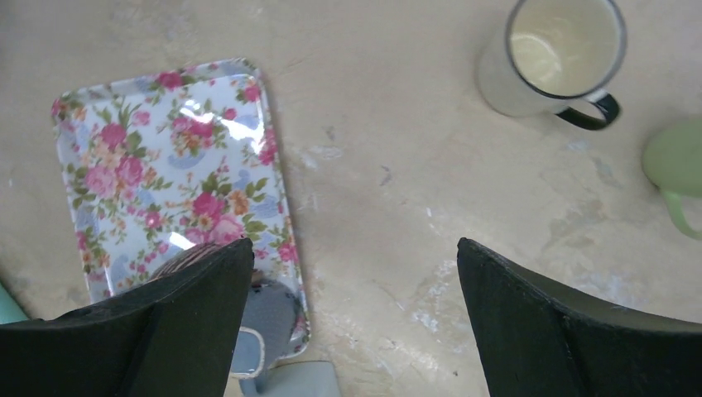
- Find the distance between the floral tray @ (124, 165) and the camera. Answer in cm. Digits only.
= 36.0
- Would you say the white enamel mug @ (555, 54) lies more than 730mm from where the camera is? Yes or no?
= No
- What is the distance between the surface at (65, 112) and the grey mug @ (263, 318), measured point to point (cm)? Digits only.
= 29.2
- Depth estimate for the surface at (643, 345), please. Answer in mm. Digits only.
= 52
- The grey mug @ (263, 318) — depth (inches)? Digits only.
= 11.4
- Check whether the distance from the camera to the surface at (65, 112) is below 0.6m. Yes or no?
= Yes
